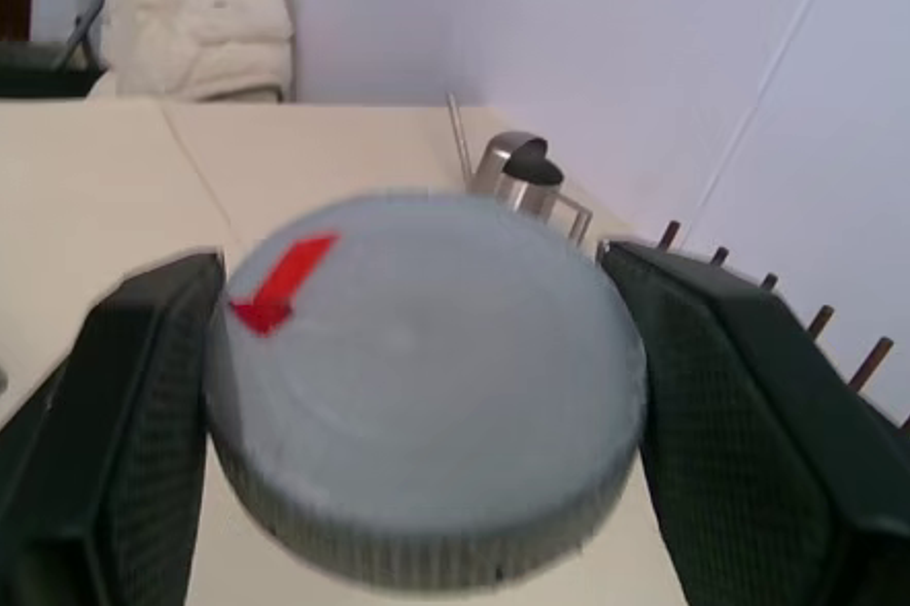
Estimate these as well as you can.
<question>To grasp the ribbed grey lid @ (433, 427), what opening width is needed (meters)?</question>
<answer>It measures about 0.045m.</answer>
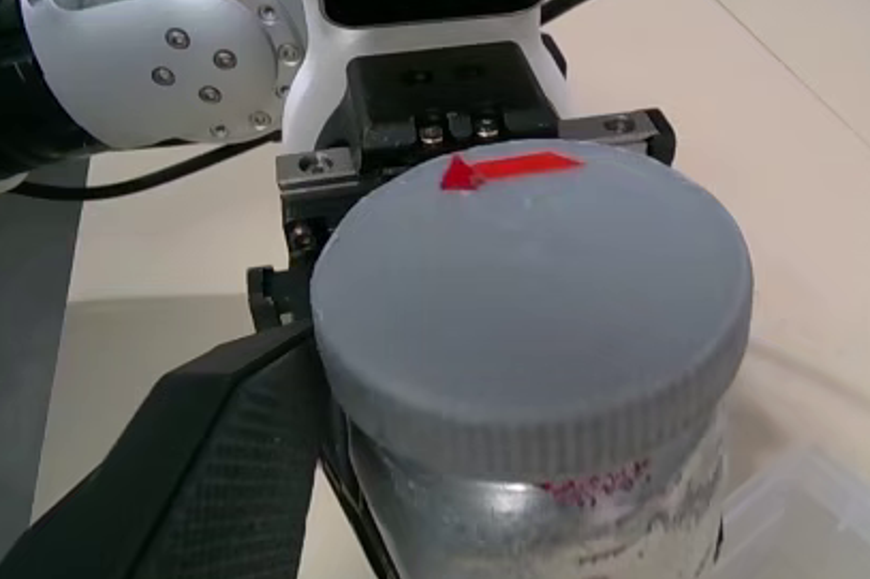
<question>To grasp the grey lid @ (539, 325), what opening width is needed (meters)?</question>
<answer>It measures about 0.045m.</answer>
